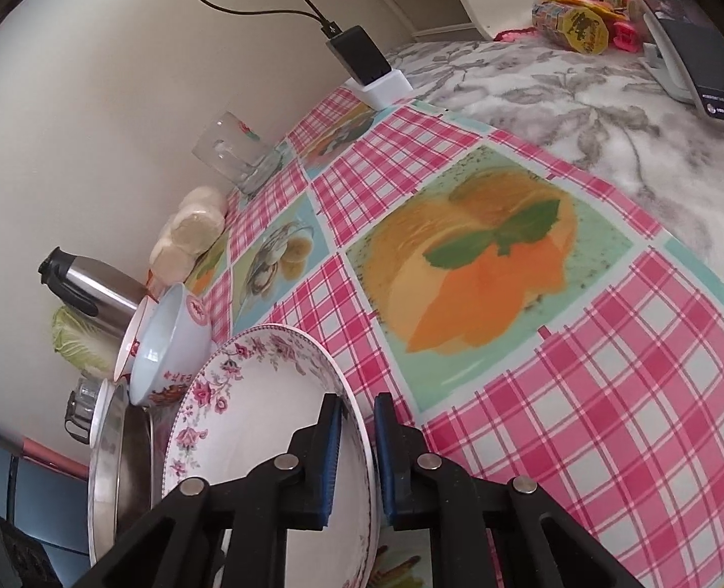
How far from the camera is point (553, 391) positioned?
0.281 ft

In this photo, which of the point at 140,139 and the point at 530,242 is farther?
the point at 140,139

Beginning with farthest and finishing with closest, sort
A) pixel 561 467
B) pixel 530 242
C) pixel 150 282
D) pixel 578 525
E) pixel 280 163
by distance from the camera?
pixel 150 282 > pixel 280 163 > pixel 530 242 > pixel 561 467 > pixel 578 525

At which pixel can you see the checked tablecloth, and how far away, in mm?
(603, 369), 77 mm

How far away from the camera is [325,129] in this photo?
1.200 ft

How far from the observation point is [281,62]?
44.2cm

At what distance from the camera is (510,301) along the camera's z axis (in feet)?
0.370

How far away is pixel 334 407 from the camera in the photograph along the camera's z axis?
0.345 feet

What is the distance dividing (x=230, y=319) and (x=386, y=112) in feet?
0.840

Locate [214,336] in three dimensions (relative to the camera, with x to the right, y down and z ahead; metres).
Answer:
(-0.139, 0.038, 0.266)

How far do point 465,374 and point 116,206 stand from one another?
0.719 metres

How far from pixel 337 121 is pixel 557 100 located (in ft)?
0.915

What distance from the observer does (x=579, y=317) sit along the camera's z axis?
0.091 metres

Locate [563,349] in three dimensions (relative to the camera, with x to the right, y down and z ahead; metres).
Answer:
(0.071, 0.018, 0.091)

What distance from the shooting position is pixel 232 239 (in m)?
0.351

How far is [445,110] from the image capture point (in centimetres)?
21.4

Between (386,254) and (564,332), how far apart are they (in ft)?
0.339

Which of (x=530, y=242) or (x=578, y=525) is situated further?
(x=530, y=242)
